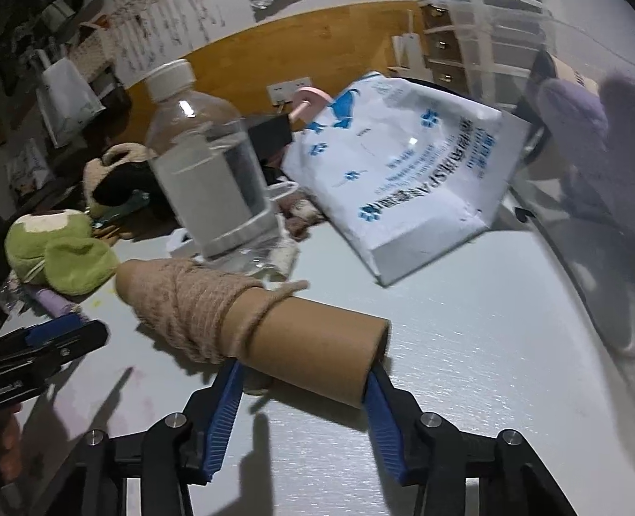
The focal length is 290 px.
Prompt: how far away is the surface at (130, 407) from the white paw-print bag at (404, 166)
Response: 301mm

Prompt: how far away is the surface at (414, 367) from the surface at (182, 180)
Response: 178mm

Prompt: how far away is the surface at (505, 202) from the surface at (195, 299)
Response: 268mm

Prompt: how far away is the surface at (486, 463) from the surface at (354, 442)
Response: 73mm

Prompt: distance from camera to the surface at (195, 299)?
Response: 144mm

